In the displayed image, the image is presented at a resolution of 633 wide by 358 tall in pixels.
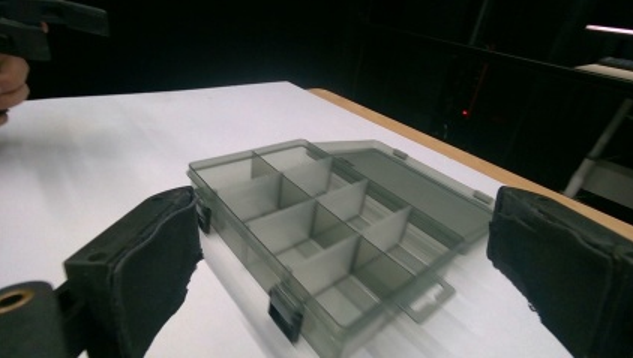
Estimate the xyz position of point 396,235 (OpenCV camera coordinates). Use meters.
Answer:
(0.067, 0.047, 0.271)

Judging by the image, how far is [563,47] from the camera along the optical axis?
131.9 centimetres

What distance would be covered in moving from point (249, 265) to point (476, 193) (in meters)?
0.271

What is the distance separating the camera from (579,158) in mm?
1535

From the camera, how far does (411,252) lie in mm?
279

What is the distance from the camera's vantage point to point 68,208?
27.3 centimetres

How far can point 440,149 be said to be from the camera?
536 mm

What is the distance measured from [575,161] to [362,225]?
1731 mm

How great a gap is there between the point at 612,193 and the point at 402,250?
4.976 feet

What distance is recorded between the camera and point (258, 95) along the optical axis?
60.6 cm

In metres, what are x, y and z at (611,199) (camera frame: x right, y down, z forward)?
(1.200, 0.086, 1.321)

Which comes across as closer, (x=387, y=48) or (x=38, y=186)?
(x=38, y=186)

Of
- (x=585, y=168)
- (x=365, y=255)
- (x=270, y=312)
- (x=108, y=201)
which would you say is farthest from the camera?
(x=585, y=168)

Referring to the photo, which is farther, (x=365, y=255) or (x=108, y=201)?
(x=108, y=201)

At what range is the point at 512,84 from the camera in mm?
1631

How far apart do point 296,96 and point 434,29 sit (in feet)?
3.601

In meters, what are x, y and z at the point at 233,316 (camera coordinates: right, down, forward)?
(-0.053, 0.088, 0.207)

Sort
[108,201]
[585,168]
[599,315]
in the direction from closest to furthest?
[599,315] < [108,201] < [585,168]

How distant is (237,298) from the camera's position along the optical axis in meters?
0.219

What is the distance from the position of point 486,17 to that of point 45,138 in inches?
68.46

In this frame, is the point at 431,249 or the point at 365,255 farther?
the point at 431,249

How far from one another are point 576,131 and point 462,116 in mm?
526

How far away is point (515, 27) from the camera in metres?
1.427
